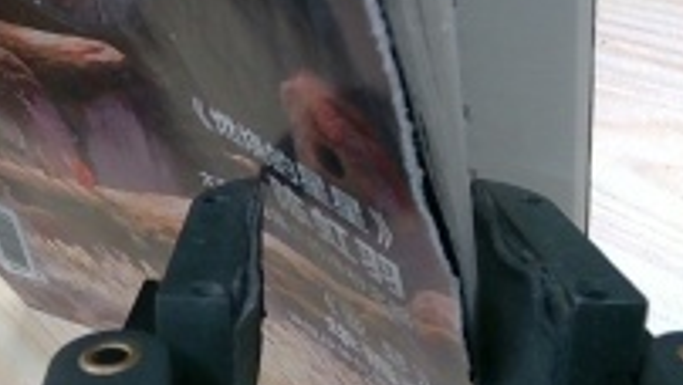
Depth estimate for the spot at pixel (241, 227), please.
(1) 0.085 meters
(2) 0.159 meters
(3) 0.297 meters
1
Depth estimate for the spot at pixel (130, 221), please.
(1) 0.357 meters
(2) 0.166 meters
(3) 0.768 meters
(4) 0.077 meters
2
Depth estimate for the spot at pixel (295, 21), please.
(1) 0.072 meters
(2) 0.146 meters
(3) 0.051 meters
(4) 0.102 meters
1
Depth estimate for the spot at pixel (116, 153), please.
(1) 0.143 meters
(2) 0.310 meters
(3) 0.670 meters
1
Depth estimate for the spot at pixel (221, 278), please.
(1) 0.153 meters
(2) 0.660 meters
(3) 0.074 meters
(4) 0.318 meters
3
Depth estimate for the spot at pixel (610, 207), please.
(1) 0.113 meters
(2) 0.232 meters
2
